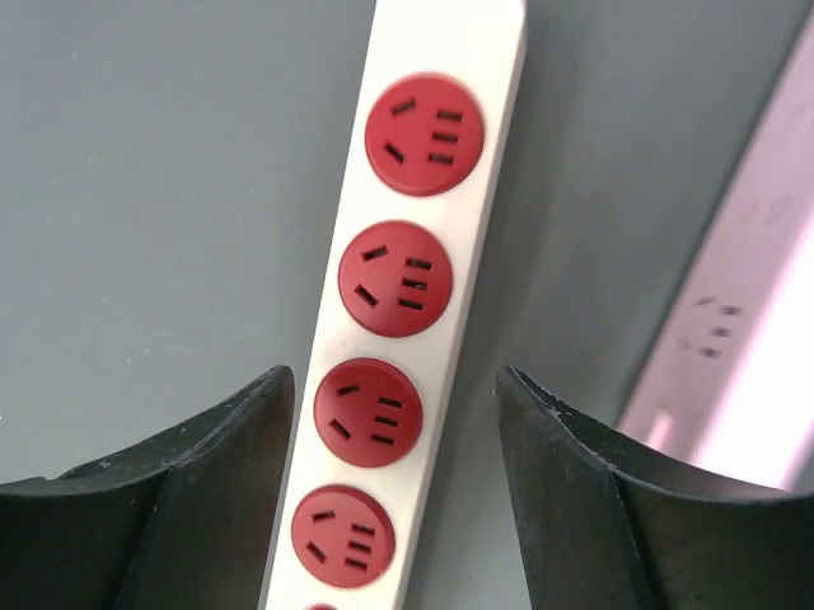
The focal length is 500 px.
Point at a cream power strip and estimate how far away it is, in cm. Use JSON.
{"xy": [445, 60], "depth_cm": 15.0}
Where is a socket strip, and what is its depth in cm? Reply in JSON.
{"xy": [464, 41], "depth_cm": 14.8}
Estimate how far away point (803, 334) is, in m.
0.12
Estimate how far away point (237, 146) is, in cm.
19.6
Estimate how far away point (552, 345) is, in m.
0.18
